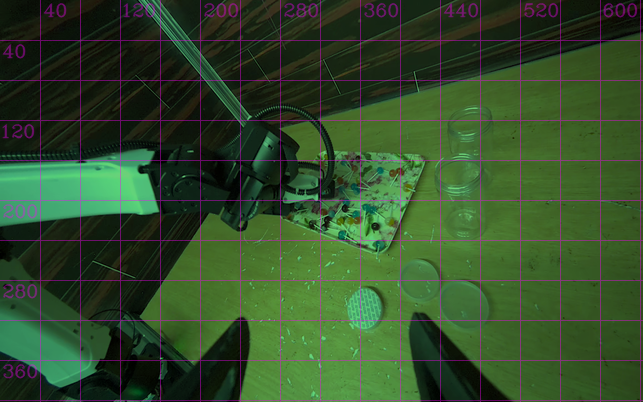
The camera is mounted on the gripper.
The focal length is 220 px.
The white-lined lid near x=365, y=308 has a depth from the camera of 13.1 inches.
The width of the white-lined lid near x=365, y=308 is 2.1 inches.
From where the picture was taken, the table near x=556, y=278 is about 10.2 inches away.
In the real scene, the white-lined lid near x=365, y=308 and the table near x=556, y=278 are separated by 9.0 inches, point to point.
